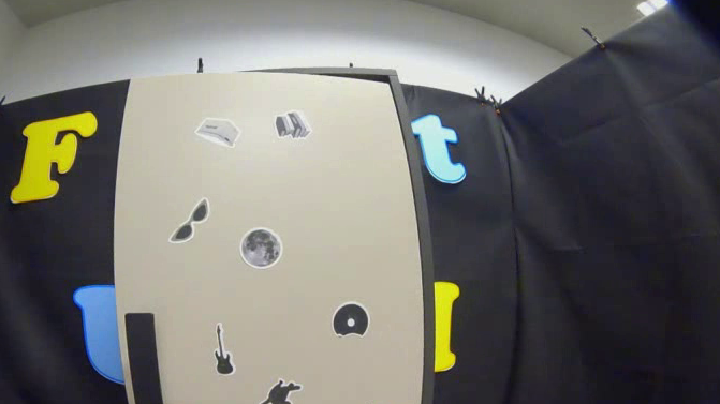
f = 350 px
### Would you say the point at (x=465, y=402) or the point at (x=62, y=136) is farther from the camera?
the point at (x=465, y=402)

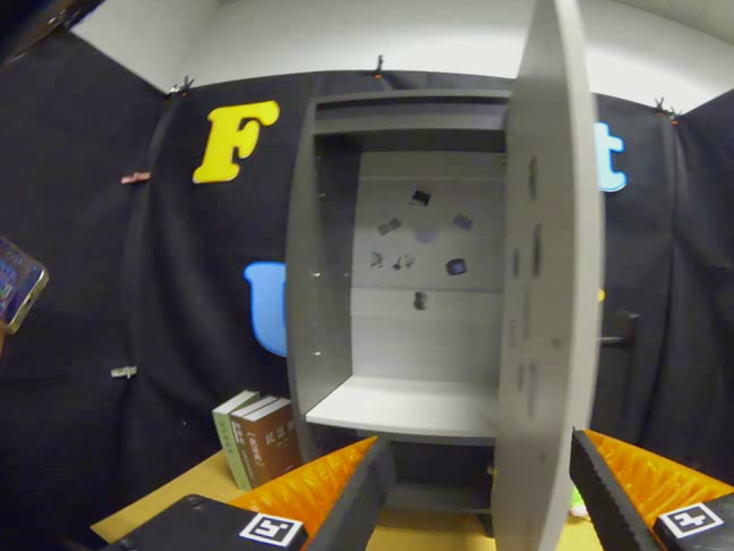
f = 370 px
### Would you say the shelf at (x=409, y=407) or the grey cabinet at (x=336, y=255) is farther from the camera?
the grey cabinet

